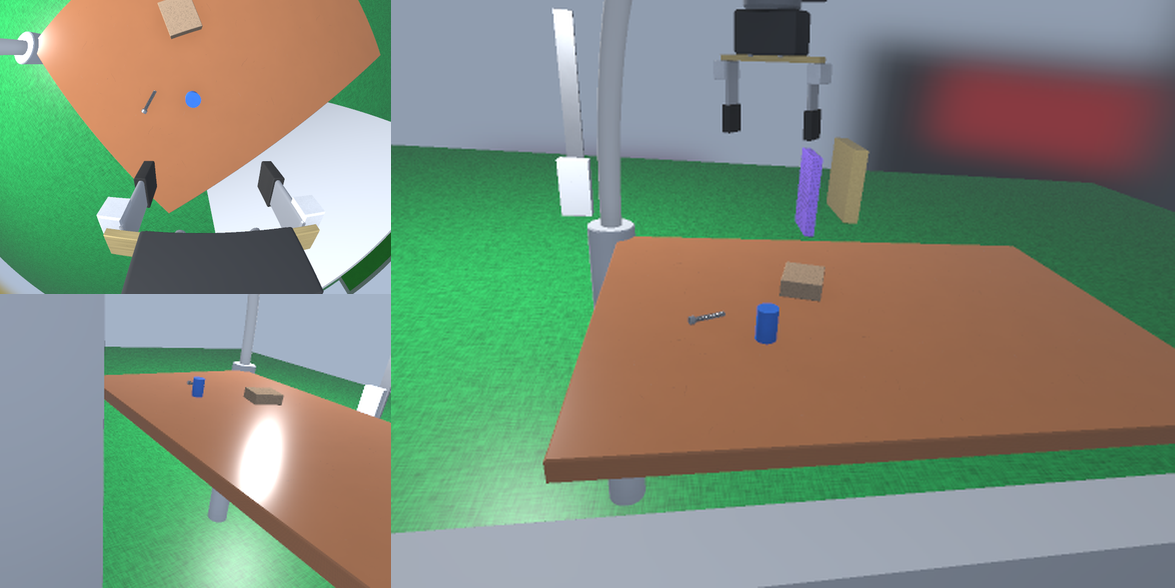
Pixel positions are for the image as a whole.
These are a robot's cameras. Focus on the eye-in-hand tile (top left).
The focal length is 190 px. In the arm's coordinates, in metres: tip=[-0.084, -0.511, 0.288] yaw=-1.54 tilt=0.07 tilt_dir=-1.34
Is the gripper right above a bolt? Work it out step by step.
Bolt: at (148, 102)
Going straight down, the gripper lands at: (193, 113)
Offset right in the image ≈ -0.095 m
Offset up in the image ≈ 0.029 m
Image right, in the arm's axes = (cos(yaw), sin(yaw)) = (cos(-1.54), sin(-1.54)) = (0.031, -1.000)
Image up, in the arm's axes = (-sin(yaw), cos(yaw)) = (1.000, 0.031)
Move = offset right × image right + offset up × image up = -0.095 × (0.031, -1.000) + 0.029 × (1.000, 0.031) = (0.026, 0.096) m
Goal = tip + move = (-0.084, -0.511) + (0.026, 0.096) = (-0.058, -0.415) m
Length of the move = √(0.026² + 0.096²) = 0.099 m
Lined up (within 0.02 m)? 0.099 ≥ 0.02, so no
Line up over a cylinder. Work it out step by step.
Cylinder: at (193, 99)
Going straight down, the gripper lands at: (193, 113)
Offset right in the image ≈ -0.002 m
Offset up in the image ≈ 0.038 m
Image right, in the arm's axes = (cos(yaw), sin(yaw)) = (cos(-1.54), sin(-1.54)) = (0.031, -1.000)
Image up, in the arm's axes = (-sin(yaw), cos(yaw)) = (1.000, 0.031)
Move = offset right × image right + offset up × image up = -0.002 × (0.031, -1.000) + 0.038 × (1.000, 0.031) = (0.038, 0.003) m
Goal = tip + move = (-0.084, -0.511) + (0.038, 0.003) = (-0.046, -0.508) m
Length of the move = √(0.038² + 0.003²) = 0.038 m
Lined up already (within 0.02 m)? 0.038 ≥ 0.02, so no
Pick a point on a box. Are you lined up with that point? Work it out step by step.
Box: at (179, 17)
Going straight down, the gripper lands at: (193, 113)
Offset right in the image ≈ -0.028 m
Offset up in the image ≈ 0.208 m
Image right, in the arm's axes = (cos(yaw), sin(yaw)) = (cos(-1.54), sin(-1.54)) = (0.031, -1.000)
Image up, in the arm's axes = (-sin(yaw), cos(yaw)) = (1.000, 0.031)
Move = offset right × image right + offset up × image up = -0.028 × (0.031, -1.000) + 0.208 × (1.000, 0.031) = (0.207, 0.034) m
Goal = tip + move = (-0.084, -0.511) + (0.207, 0.034) = (0.123, -0.477) m
Length of the move = √(0.207² + 0.034²) = 0.210 m
Lined up (within 0.02 m)? 0.210 ≥ 0.02, so no
